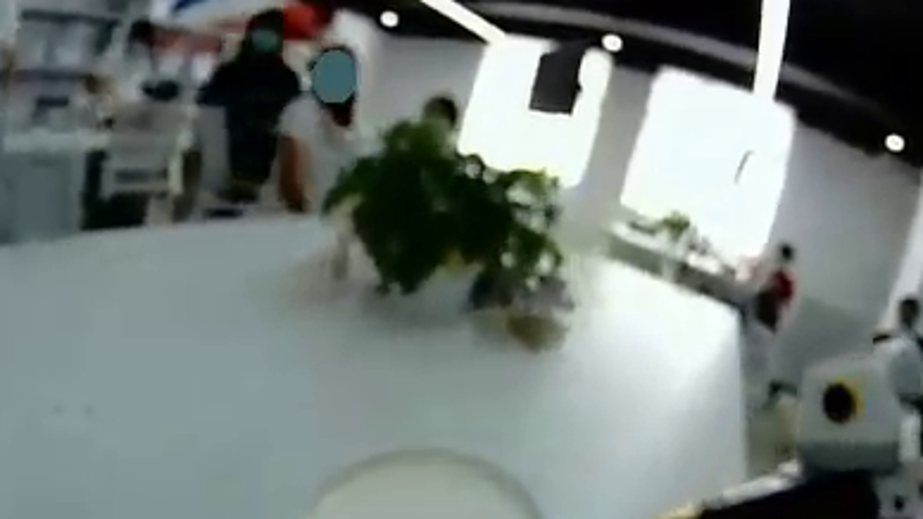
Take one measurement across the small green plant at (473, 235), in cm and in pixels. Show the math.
Physical size: about 39.0 cm
Edges: (340, 178), (558, 273)
Apparent size = sqrt((558 - 340)^2 + (273 - 178)^2) = 238 px
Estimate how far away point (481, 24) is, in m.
4.952
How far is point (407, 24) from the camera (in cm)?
563.2
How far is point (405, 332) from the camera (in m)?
0.776
